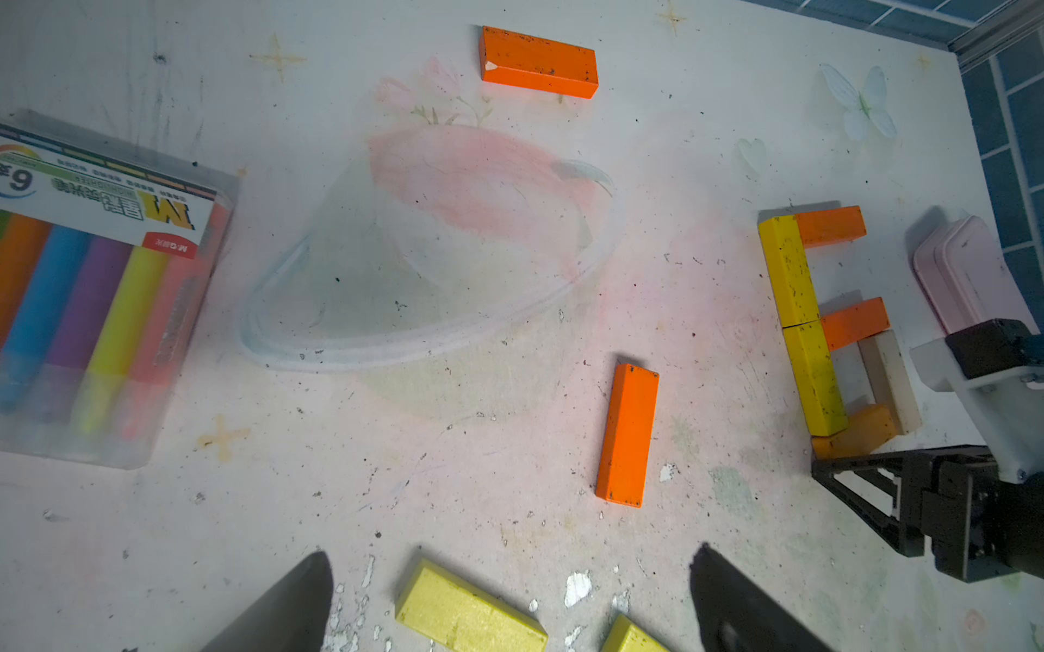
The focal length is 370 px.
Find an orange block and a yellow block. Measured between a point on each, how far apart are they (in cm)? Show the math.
Orange block: pixel (527, 62), depth: about 26.4 cm
Yellow block: pixel (781, 236), depth: about 31.3 cm
Offset across the image: about 24.2 cm
Depth offset = 31.3 - 26.4 = 4.9 cm
Distance = sqrt(offset across the image^2 + depth offset^2) = sqrt(24.2^2 + 4.9^2) = 24.7 cm
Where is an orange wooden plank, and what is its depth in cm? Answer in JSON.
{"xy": [857, 322], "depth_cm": 32.7}
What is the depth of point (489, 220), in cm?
25.6
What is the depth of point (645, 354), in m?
0.28
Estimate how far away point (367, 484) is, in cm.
21.5
